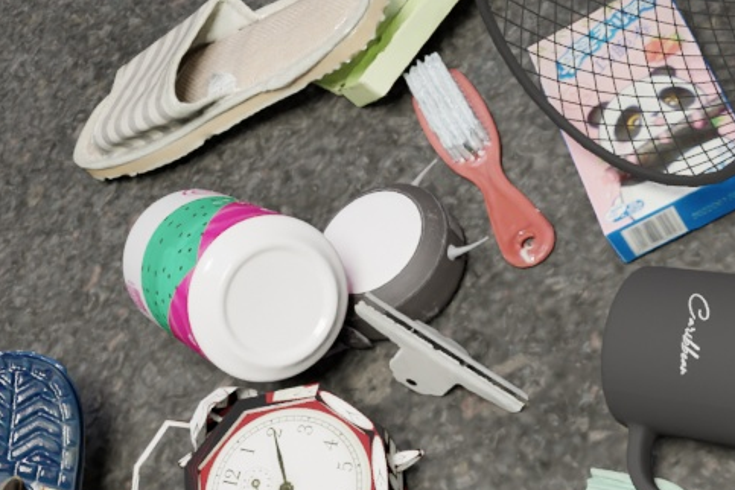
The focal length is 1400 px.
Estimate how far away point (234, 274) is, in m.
0.745
